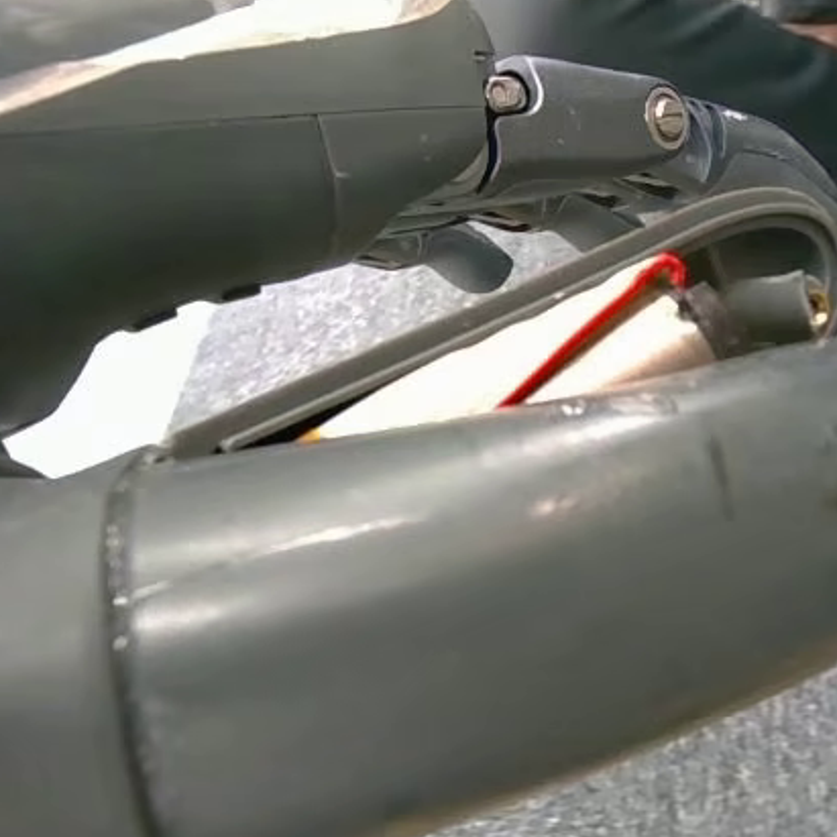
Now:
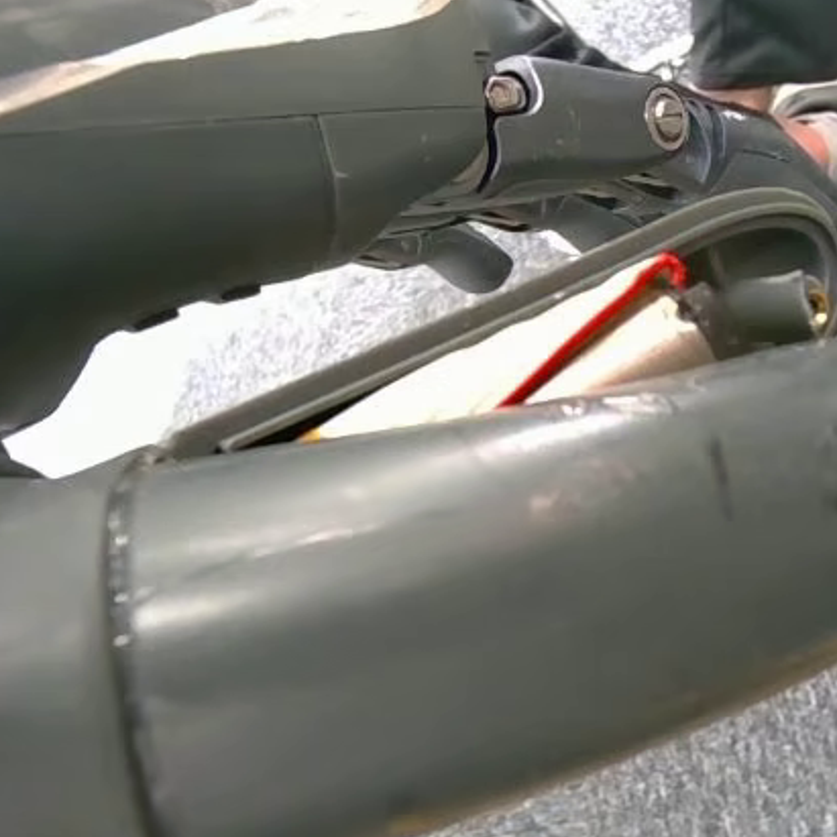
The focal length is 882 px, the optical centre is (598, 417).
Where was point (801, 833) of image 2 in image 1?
[819, 793]
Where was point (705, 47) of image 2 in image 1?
out of view
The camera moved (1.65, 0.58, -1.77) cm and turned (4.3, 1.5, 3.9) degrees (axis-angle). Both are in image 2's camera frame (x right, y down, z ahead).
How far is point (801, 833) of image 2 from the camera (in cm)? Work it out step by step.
In image 1: (819, 793)
Lens distortion: small
Corrected for the turn = (819, 793) rotated by (-4.3, -1.5, -3.9) degrees = (830, 855)
Shift in x = 830 - 801 = 29 px
Pixels from centre = 830 - 598 = 232 px
Depth = (focal length * move right - pixels from centre * move ahead) / shift = (882 * 1.65 - 232 * (-1.77)) / 29 = (1455.3 - (-410.64)) / 29 = 1865.94 / 29 = 64.3 cm
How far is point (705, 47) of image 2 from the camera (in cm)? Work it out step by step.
In image 1: out of view, so can't triangulate
Estimated depth: about 78.6 cm
